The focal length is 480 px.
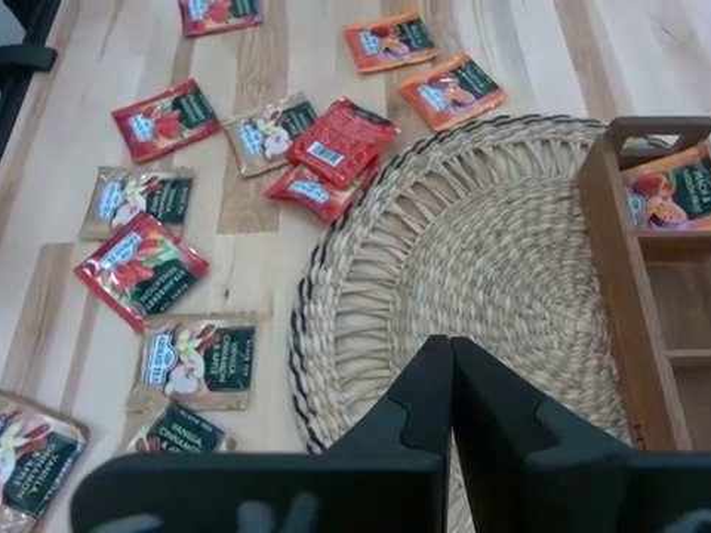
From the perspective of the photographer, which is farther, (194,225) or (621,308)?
(194,225)

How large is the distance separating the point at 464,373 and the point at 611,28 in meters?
0.50

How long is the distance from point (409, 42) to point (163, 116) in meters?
0.23

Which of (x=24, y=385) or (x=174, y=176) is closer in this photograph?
(x=24, y=385)

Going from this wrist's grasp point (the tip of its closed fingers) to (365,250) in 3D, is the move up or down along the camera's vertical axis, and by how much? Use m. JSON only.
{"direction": "up", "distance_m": 0.031}

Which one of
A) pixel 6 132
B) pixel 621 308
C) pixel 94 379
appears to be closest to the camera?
pixel 621 308

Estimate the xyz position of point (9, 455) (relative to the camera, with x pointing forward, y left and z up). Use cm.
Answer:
(30.6, 20.6, -11.3)

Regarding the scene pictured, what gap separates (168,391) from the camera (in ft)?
1.04

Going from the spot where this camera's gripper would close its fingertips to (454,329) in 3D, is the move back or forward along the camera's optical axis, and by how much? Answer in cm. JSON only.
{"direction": "forward", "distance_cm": 21.4}

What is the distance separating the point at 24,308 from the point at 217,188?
0.16 metres

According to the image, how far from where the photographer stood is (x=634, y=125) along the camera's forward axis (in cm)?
31.3

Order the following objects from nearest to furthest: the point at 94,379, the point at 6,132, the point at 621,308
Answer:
1. the point at 621,308
2. the point at 94,379
3. the point at 6,132

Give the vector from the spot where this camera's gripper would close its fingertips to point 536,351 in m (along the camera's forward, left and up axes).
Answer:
(0.200, -0.099, -0.037)

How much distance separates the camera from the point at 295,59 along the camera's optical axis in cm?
45.1

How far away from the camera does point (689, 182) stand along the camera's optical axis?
30.6cm

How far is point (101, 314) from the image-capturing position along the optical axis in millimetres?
349

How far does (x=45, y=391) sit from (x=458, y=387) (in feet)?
1.09

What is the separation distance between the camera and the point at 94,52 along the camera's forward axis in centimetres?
47.3

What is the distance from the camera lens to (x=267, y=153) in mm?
399

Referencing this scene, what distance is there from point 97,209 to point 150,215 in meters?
0.04

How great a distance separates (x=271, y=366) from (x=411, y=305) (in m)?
0.10

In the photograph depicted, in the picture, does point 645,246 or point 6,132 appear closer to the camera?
point 645,246

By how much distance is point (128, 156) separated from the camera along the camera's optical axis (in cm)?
41.2

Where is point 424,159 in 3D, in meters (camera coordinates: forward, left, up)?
(0.386, -0.056, 0.087)

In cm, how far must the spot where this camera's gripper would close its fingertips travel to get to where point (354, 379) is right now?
21.1

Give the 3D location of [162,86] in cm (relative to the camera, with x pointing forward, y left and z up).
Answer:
(44.6, 17.1, 16.0)

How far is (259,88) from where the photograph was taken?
0.44 meters
